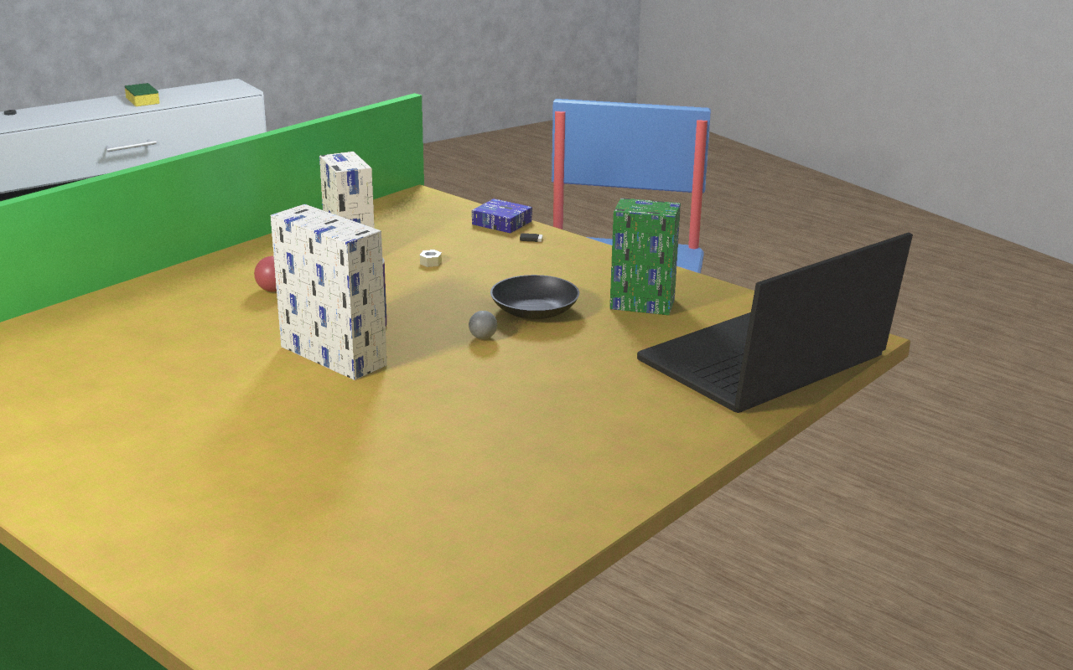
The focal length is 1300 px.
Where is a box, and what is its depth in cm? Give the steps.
Position in the image: (330, 290)
Endpoints: (324, 211), (337, 372)
Span in pixels = √((337 - 324)² + (372 - 211)²) = 162 px
Physical span ≈ 22.4 cm
Distance = focal length · physical span / span in pixels = 1300 · 22.4 / 162 = 179.8 cm
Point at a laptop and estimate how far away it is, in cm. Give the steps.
Position in the image: (793, 329)
Endpoints: (672, 378), (900, 285)
Span in pixels = √((900 - 672)² + (378 - 285)²) = 246 px
Physical span ≈ 34.9 cm
Distance = focal length · physical span / span in pixels = 1300 · 34.9 / 246 = 184.4 cm
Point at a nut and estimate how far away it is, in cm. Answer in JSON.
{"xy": [430, 258], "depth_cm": 216.2}
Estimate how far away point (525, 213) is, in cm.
234.1
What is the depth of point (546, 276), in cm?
205.8
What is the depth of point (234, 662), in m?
1.259
